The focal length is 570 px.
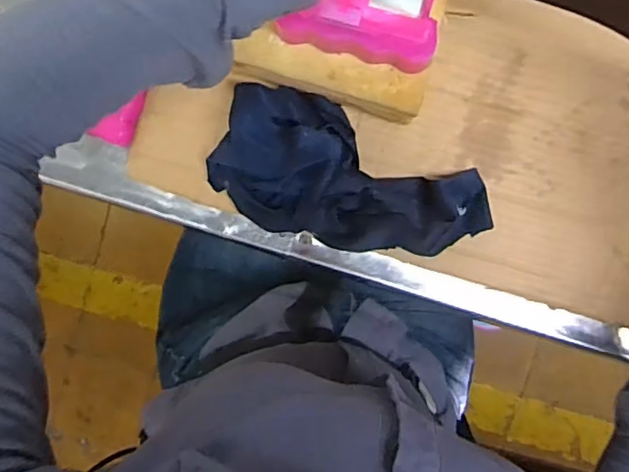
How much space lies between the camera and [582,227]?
0.50 meters

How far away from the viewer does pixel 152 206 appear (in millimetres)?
522

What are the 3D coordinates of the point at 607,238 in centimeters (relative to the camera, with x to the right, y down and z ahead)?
(25.2, 0.2, 49.4)

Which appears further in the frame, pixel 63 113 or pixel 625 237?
pixel 625 237

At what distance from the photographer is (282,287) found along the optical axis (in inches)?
22.11

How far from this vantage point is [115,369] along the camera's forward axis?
1.29 metres

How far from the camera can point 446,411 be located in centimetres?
53.7

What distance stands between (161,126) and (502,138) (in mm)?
304

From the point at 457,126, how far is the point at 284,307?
0.23 metres

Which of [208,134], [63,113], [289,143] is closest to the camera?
[63,113]

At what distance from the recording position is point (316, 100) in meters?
0.49

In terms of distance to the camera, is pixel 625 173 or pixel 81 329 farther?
pixel 81 329

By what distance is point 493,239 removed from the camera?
509 mm

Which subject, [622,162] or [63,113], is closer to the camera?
[63,113]

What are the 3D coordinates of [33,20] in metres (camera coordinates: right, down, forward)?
(-0.142, -0.108, 0.290)

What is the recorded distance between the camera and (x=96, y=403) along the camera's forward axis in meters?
1.29

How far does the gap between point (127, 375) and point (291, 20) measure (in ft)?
3.56

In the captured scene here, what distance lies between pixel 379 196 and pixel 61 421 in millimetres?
1116

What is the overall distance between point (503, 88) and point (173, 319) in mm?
423

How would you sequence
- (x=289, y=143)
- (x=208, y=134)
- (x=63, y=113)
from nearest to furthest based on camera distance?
(x=63, y=113), (x=289, y=143), (x=208, y=134)

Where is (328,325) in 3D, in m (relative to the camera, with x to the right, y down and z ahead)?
(0.013, 0.082, 0.530)

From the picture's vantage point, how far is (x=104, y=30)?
0.28 metres

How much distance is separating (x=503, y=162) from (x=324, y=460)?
32.0cm
